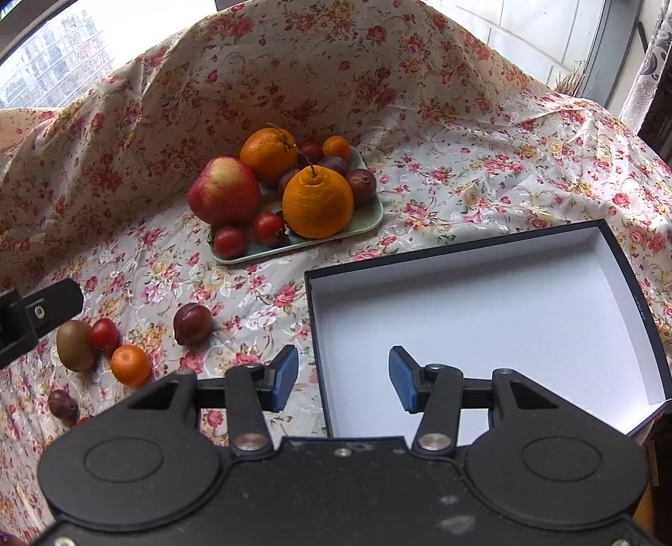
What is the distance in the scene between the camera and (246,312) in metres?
0.277

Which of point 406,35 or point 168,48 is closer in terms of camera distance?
point 168,48

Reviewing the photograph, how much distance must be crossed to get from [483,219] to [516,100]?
0.971ft

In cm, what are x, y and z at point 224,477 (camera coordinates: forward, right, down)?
(4.5, -2.2, 3.6)

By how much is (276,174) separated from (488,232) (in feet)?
0.759

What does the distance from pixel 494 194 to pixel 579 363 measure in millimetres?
211

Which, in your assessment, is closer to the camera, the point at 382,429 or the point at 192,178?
the point at 382,429

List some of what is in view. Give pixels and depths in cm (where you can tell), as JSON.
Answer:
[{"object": "flowered cloth", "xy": [462, 168], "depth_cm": 35.7}, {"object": "lone plum", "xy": [192, 324], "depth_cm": 24.9}, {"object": "big apple", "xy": [225, 195], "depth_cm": 27.6}, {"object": "dark box", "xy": [626, 270]}, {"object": "kiwi", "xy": [76, 345]}, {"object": "cherry tomato", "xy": [104, 334], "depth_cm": 24.8}]

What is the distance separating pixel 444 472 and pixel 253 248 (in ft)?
0.962

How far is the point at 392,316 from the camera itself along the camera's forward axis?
0.264m

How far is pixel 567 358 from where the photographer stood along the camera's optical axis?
229 mm

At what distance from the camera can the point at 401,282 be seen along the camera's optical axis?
0.912 ft

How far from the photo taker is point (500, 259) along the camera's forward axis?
280 mm

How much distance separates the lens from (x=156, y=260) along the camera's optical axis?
31.7 cm

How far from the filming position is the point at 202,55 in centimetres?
26.4

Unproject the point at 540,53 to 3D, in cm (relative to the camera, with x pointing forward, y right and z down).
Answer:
(180.4, 169.8, -193.6)

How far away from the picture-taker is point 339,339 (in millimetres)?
258

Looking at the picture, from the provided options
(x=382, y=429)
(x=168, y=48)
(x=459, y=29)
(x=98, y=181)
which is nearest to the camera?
(x=382, y=429)
